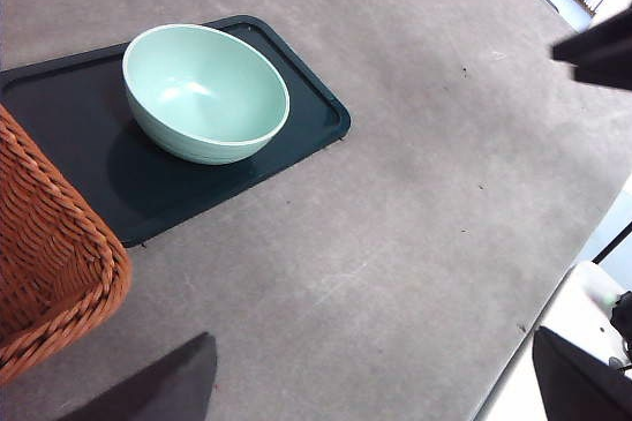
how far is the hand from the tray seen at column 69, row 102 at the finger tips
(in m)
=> Approximately 0.382 meters.
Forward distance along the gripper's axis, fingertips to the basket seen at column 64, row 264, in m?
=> Approximately 0.168 meters.
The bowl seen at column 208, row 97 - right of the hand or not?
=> No.
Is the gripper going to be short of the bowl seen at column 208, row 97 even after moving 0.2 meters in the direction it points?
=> Yes.
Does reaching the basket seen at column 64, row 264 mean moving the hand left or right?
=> Left.
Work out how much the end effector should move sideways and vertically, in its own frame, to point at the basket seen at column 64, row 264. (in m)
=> Left: 0.180 meters / down: 0.059 meters.
